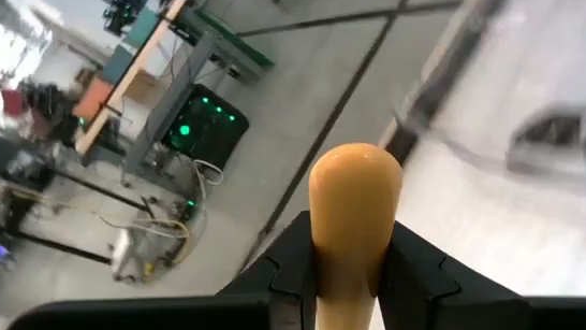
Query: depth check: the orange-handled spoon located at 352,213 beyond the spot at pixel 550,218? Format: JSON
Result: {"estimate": false}
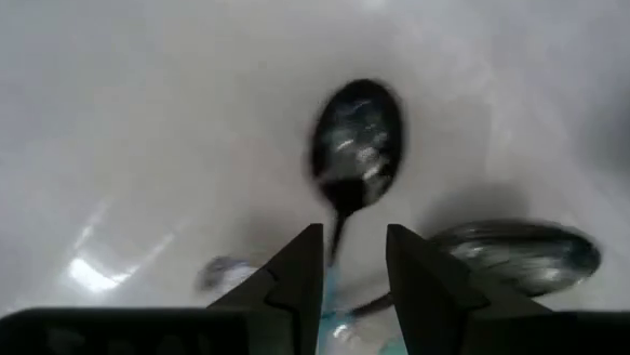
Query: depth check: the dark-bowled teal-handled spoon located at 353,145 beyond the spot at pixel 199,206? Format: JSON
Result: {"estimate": false}
